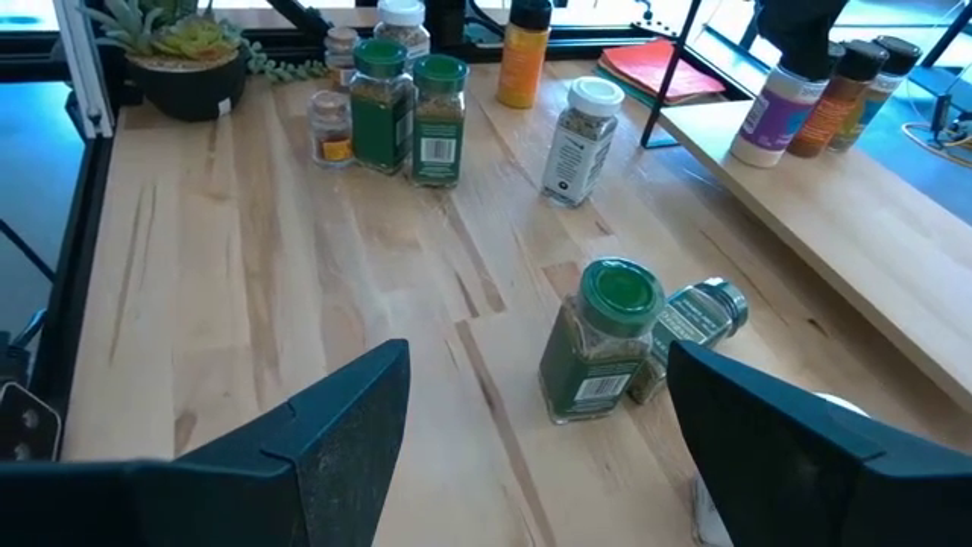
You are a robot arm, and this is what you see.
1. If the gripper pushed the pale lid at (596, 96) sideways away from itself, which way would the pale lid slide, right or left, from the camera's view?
right
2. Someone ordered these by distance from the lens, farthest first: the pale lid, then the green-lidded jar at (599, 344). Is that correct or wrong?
correct
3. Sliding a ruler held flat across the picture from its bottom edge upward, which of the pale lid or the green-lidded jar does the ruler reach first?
the green-lidded jar
